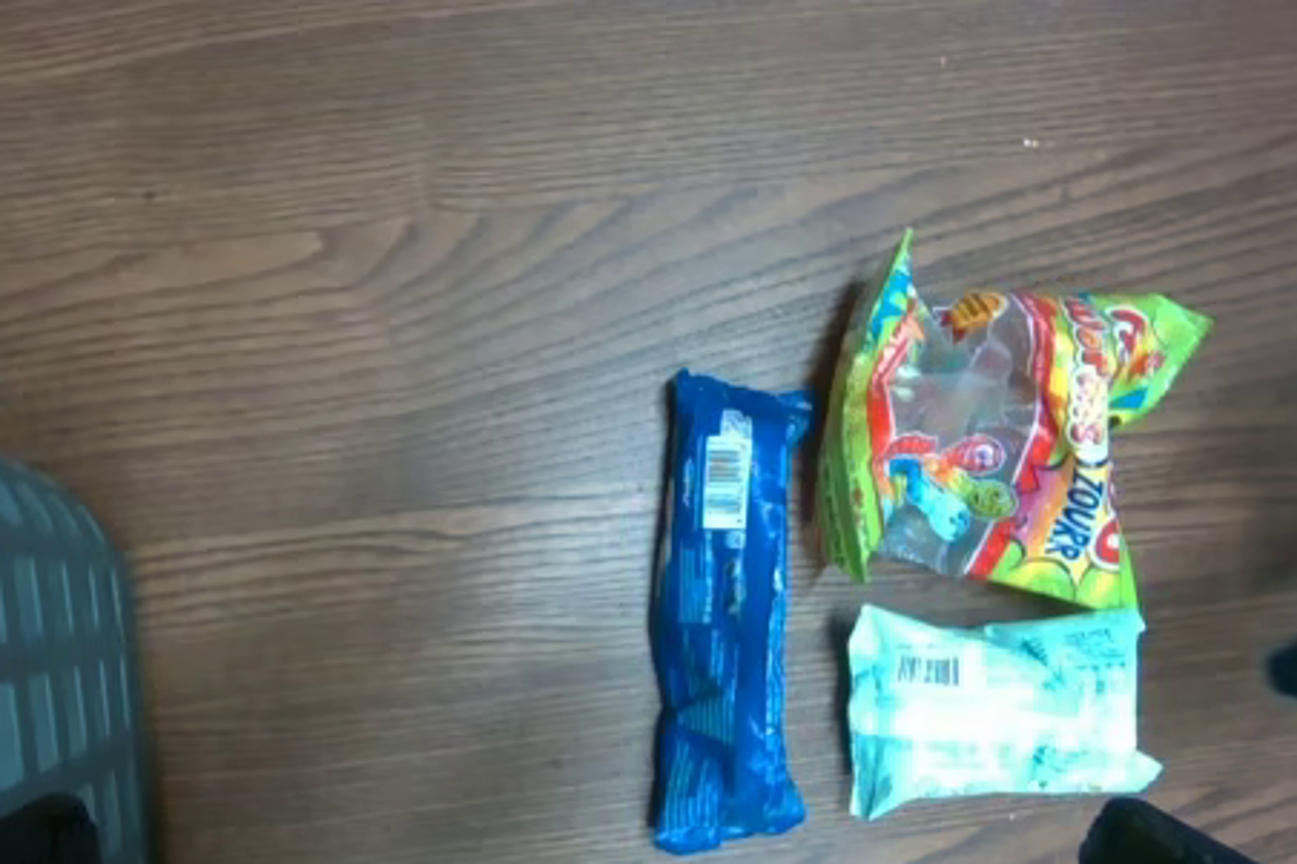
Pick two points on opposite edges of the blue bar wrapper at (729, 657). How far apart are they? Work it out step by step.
Actual size ≈ 17.8 cm
Opposite edges: (727, 840), (733, 386)
Apparent size = √((733 - 727)² + (840 - 386)²) = 454 px
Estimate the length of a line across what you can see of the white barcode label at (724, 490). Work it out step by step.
Actual size ≈ 3.8 cm
Opposite edges: (722, 530), (729, 433)
Apparent size = √((729 - 722)² + (530 - 433)²) = 97 px
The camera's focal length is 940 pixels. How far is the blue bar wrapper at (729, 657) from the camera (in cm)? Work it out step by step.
Depth = focal length × actual size / apparent size = 940 × 17.8 / 454 = 36.9 cm
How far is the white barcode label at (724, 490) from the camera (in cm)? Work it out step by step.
Depth = focal length × actual size / apparent size = 940 × 3.8 / 97 = 36.8 cm
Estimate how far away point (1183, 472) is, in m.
0.403
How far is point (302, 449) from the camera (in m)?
0.383
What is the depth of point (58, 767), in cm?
27.0
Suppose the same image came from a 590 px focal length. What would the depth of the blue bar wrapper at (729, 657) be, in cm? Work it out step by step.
Depth = focal length × actual size / apparent size = 590 × 17.8 / 454 = 23.1 cm
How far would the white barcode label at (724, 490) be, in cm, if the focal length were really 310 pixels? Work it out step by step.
Depth = focal length × actual size / apparent size = 310 × 3.8 / 97 = 12.1 cm
